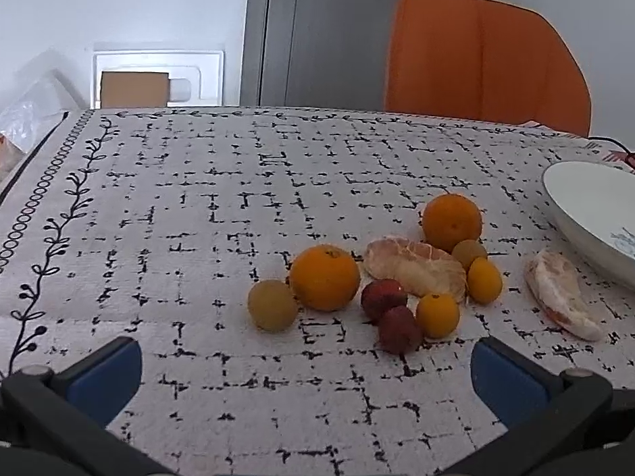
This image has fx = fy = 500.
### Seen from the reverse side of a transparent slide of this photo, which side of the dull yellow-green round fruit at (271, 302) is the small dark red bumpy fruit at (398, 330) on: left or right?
left

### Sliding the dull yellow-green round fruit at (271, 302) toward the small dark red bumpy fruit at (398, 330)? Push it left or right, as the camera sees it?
right

